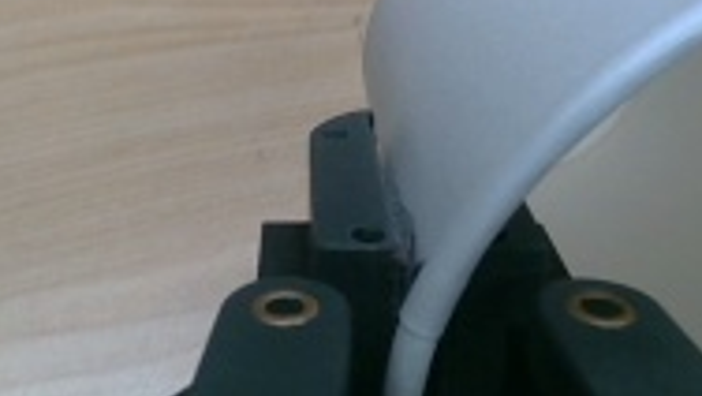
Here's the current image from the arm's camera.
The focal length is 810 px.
which is nearer, the point at (x=46, y=54) or the point at (x=453, y=326) point at (x=453, y=326)
which is nearer, the point at (x=61, y=233) or the point at (x=610, y=371) point at (x=610, y=371)
which is nearer, the point at (x=296, y=16) or the point at (x=293, y=308) point at (x=293, y=308)
If I drew a straight line from the point at (x=293, y=308) to the point at (x=46, y=54), how long would it be? Answer in m. 0.216
Length of the straight line joining the point at (x=296, y=16) and the point at (x=610, y=371)? Answer in m. 0.226
If I'm looking through this camera, how far away is the point at (x=154, y=143)? Answer in m. 0.251
What is the distance between the point at (x=453, y=326) and the point at (x=154, y=143), measured point to point? Answer in m. 0.186
